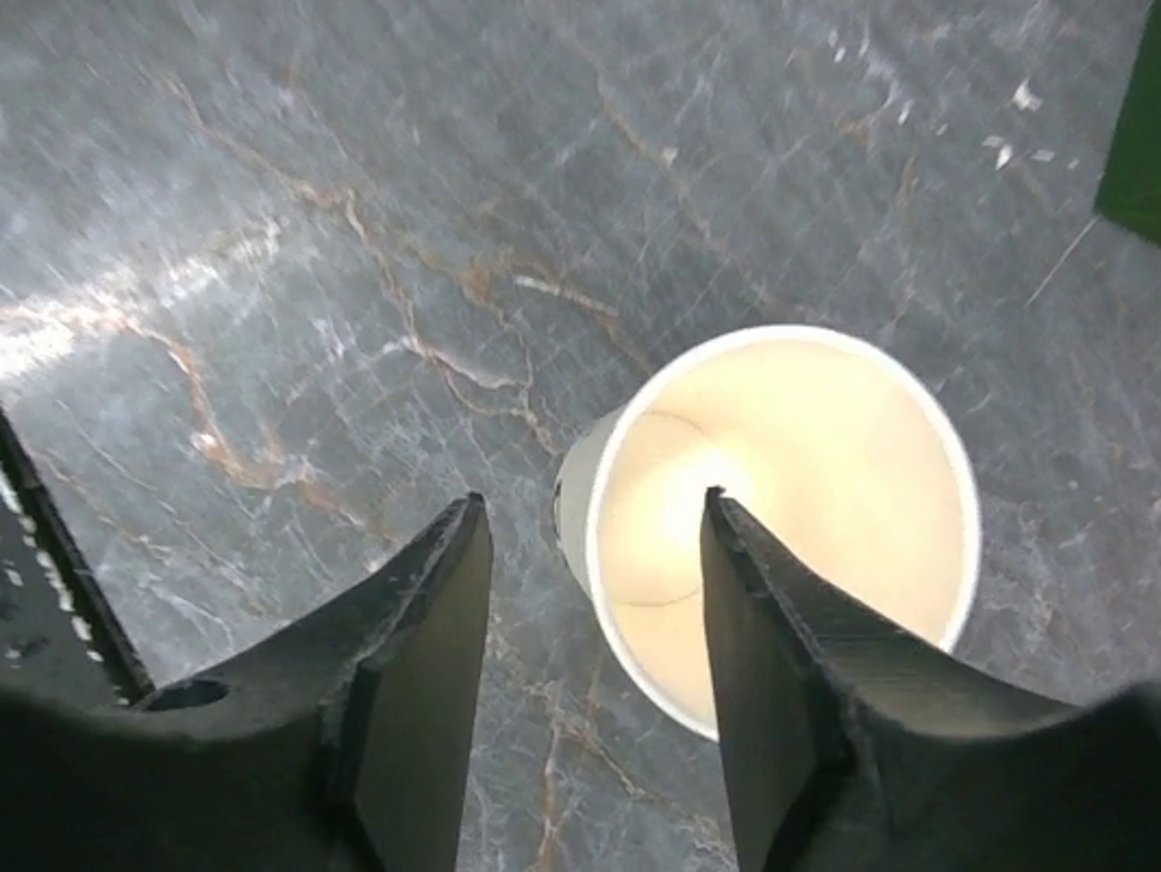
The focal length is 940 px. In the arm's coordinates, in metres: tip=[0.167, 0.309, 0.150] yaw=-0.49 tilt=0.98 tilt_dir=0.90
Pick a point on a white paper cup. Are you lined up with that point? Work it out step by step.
White paper cup: at (783, 414)
Where the gripper would land if it went straight down: (479, 497)
Gap right in the image ≈ 0.072 m
Gap up in the image ≈ 0.022 m
Image right, in the arm's axes = (cos(yaw), sin(yaw)) = (cos(-0.49), sin(-0.49)) = (0.882, -0.471)
Image up, in the arm's axes = (-sin(yaw), cos(yaw)) = (0.471, 0.882)
Move = gap right × image right + gap up × image up = 0.072 × (0.882, -0.471) + 0.022 × (0.471, 0.882) = (0.074, -0.015) m
Goal = tip + move = (0.167, 0.309) + (0.074, -0.015) = (0.241, 0.294) m
Length of the move = √(0.074² + (-0.015)²) = 0.076 m
Lined up (within 0.02 m)? 0.076 ≥ 0.02, so no
